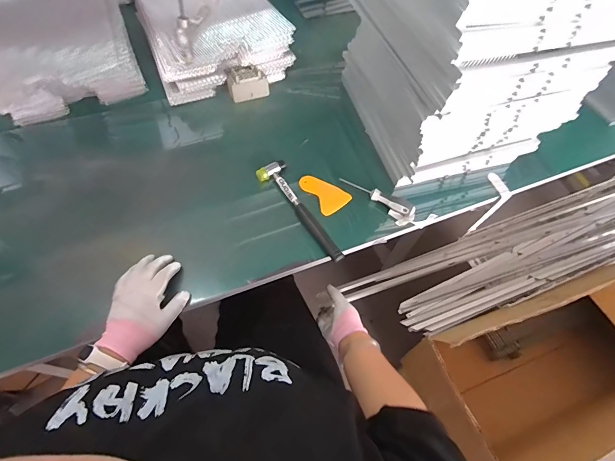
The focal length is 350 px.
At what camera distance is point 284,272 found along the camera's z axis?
61.9 centimetres

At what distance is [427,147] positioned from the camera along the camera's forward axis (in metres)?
0.58

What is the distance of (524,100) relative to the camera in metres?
0.53

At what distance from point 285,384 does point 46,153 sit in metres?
0.86

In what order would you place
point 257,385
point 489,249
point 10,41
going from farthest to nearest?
1. point 489,249
2. point 10,41
3. point 257,385

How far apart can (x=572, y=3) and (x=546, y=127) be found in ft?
0.91

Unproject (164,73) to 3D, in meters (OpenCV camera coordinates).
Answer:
(-0.315, -0.343, 0.749)

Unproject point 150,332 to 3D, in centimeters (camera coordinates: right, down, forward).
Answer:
(-23.8, 15.4, 51.8)

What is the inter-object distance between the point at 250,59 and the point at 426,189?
19.42 inches

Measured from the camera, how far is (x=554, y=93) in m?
0.53

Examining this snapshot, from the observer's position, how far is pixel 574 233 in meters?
0.89

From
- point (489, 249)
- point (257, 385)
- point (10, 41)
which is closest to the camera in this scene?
point (257, 385)

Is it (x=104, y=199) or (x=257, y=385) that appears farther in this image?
(x=104, y=199)

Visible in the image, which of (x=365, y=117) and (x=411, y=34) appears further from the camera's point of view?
(x=365, y=117)

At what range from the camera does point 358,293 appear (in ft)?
2.65

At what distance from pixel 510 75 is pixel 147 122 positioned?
2.609ft

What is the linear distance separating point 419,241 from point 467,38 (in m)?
0.79

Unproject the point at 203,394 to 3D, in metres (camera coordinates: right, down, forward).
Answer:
(-0.090, 0.141, 0.295)

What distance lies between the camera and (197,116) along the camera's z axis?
0.85m

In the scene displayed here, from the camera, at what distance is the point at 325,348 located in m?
0.72

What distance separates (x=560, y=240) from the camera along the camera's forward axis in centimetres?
87.8

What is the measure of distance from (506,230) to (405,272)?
0.29 m

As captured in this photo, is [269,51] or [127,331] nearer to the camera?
[127,331]
